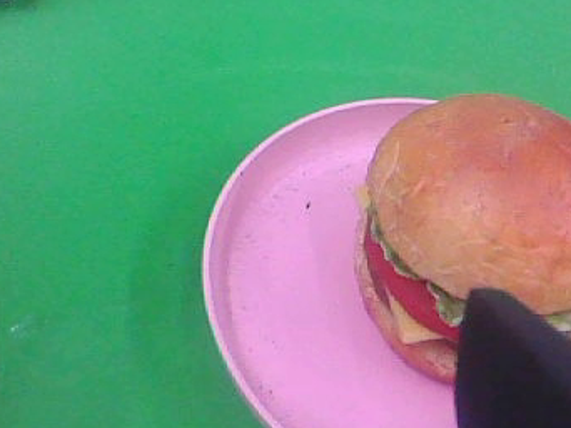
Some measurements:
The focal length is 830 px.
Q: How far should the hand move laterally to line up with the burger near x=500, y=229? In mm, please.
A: With respect to the gripper tips, the lateral displacement of the burger near x=500, y=229 is 97 mm to the right.
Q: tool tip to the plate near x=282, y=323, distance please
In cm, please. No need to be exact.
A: Straight-line range from the fingertips to the plate near x=282, y=323: 27 cm.
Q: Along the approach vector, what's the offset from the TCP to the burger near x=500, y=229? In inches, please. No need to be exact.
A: To be level with the burger near x=500, y=229, the gripper must still advance 6 in.
